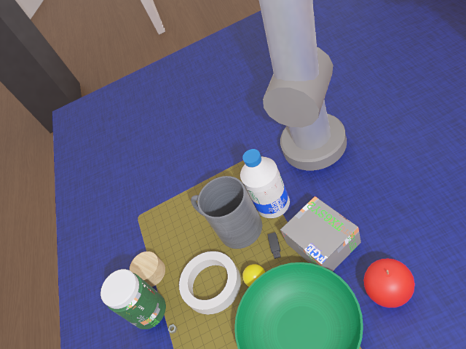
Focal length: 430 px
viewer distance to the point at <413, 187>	77.4cm
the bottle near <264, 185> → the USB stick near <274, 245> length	11.7cm
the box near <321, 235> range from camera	71.2cm
